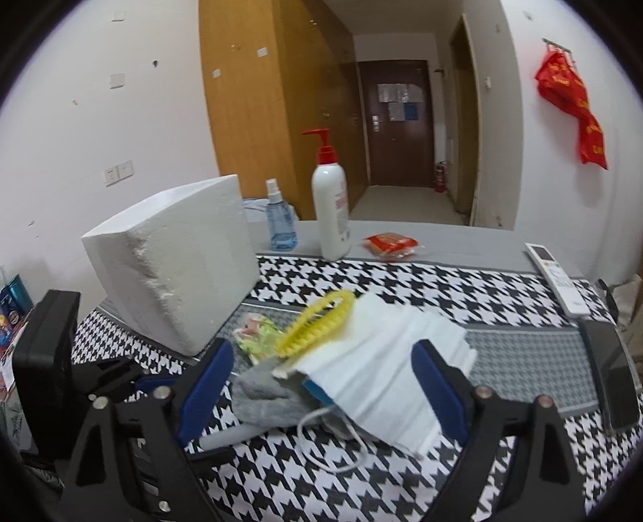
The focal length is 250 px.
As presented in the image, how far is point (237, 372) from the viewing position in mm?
224

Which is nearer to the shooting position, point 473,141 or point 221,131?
point 221,131

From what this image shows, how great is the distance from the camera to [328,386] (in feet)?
0.460

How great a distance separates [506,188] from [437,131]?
8.078 feet

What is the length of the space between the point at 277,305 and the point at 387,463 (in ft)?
0.738

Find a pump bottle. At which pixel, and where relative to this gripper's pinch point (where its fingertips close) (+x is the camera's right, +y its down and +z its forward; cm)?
[332,205], offset (1.3, -13.2, 20.7)

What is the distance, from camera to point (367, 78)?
8.986 ft

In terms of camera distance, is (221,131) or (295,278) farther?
(221,131)

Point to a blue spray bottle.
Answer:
(279,219)

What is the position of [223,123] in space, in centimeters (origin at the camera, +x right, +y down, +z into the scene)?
(-64.8, -98.3, 130.9)

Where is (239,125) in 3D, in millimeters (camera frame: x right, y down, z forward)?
(-519, -931, 1293)

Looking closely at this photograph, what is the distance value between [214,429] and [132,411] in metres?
0.150

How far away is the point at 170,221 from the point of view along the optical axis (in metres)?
0.197

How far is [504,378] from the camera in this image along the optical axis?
0.168 m

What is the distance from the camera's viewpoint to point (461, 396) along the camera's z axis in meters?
0.065

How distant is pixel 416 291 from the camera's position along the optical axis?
11.67 inches

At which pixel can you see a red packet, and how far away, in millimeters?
(390, 243), 361 millimeters

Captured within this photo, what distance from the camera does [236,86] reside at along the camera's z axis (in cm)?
113.5

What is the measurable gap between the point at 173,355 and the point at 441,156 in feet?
12.708

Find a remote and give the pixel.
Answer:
(557, 277)

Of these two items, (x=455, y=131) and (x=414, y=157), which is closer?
(x=455, y=131)

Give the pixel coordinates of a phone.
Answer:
(615, 378)
